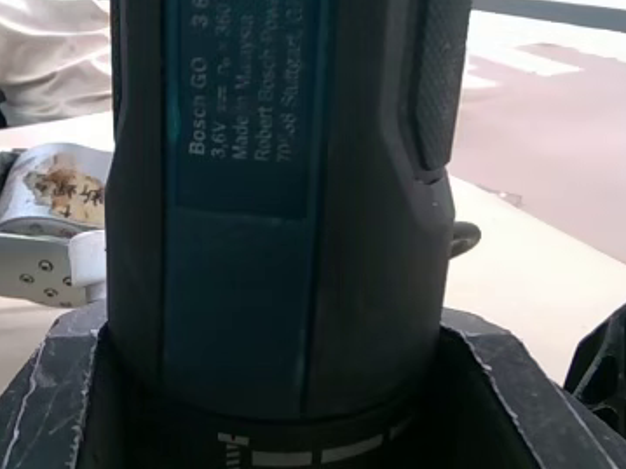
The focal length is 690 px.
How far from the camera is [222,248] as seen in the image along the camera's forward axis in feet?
0.213

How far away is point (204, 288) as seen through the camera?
0.067 meters

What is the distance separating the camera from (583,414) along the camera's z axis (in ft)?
0.226

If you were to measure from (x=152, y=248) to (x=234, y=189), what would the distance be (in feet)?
0.035

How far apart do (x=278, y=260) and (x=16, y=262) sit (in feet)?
0.686

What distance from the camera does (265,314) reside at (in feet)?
0.218

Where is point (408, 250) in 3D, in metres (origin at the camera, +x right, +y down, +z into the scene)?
(0.009, 0.002, 0.068)

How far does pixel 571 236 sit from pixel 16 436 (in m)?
0.397

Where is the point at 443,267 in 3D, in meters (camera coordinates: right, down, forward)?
(0.013, 0.004, 0.074)

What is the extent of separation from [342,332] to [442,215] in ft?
0.050

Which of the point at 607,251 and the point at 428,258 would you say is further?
the point at 607,251

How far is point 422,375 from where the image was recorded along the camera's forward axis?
0.078 metres

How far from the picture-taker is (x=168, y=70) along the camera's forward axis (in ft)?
0.203

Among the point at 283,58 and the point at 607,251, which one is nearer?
the point at 283,58

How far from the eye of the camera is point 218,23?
6.0 centimetres

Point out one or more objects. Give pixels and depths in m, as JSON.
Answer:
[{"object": "electric screwdriver", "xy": [286, 175], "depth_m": 0.063}]

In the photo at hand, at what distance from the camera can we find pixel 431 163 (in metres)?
0.067
